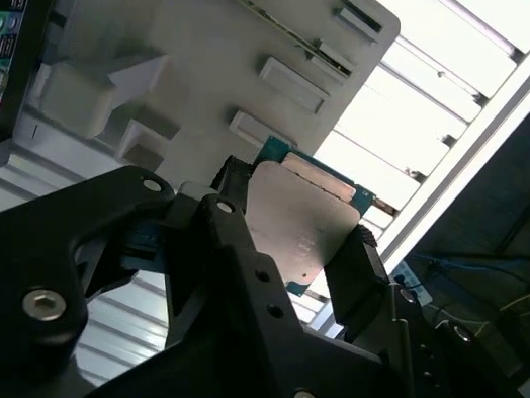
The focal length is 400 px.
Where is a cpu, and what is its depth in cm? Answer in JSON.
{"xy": [301, 228], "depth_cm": 14.9}
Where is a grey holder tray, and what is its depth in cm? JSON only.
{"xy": [232, 72], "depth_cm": 31.4}
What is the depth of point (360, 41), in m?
0.30
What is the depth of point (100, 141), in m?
0.35
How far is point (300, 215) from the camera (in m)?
0.15
